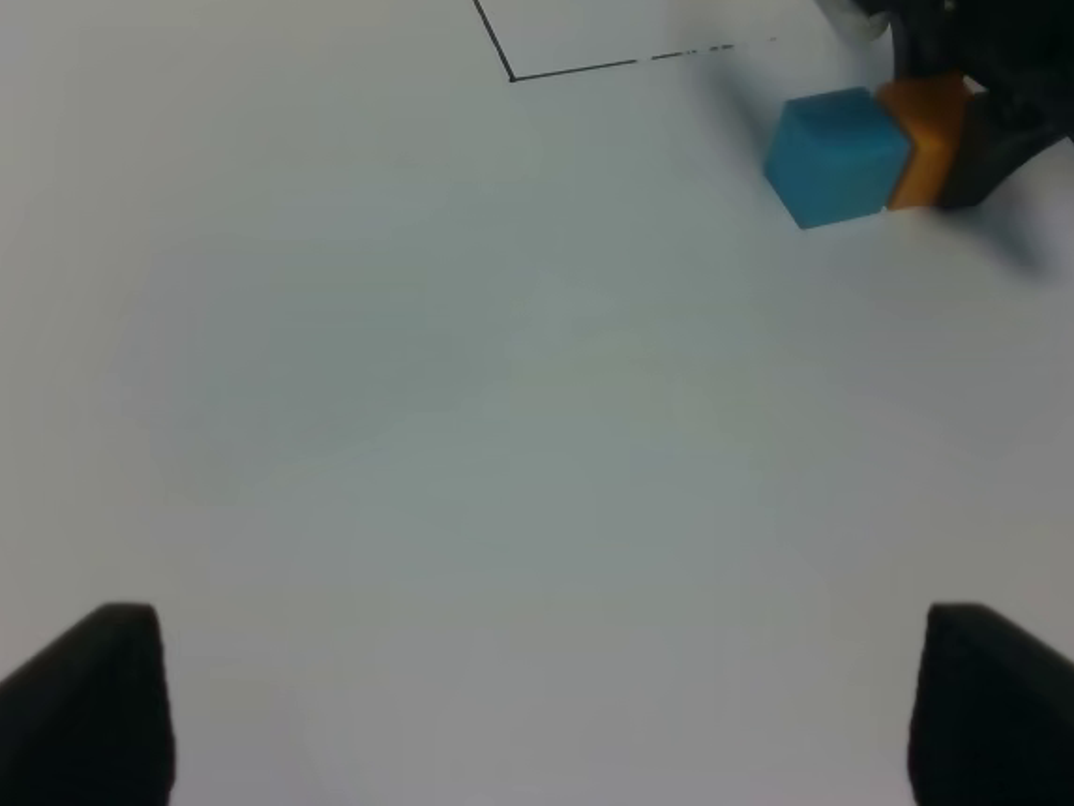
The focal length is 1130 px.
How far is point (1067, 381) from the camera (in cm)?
42.4
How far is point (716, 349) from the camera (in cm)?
42.0
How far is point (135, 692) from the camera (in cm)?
11.6
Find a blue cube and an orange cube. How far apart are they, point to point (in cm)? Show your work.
Blue cube: pixel (840, 150), depth: about 43.6 cm
Orange cube: pixel (924, 104), depth: about 44.6 cm
Gap in the image plane: about 4.0 cm
Depth gap = 44.6 - 43.6 = 1.0 cm
Straight-line distance = sqrt(gap in the image plane^2 + depth gap^2) = sqrt(4.0^2 + 1.0^2) = 4.1 cm
